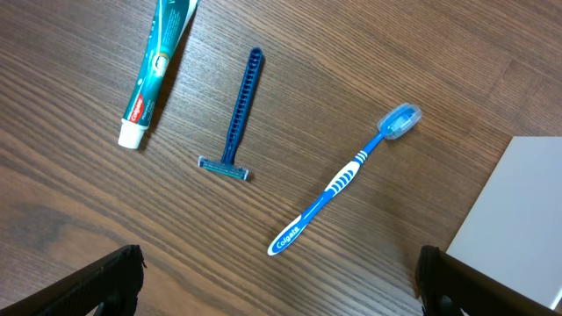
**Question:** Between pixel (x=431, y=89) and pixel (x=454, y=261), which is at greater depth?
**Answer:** pixel (x=431, y=89)

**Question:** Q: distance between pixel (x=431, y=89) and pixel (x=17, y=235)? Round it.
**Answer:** 41 centimetres

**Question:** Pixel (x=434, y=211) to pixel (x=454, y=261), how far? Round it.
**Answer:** 22 centimetres

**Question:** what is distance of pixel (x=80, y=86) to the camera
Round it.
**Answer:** 25 centimetres

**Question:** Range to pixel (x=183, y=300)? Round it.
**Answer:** 27 centimetres

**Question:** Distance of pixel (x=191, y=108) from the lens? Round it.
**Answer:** 26 centimetres

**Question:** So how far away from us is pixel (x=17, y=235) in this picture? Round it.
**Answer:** 26 centimetres

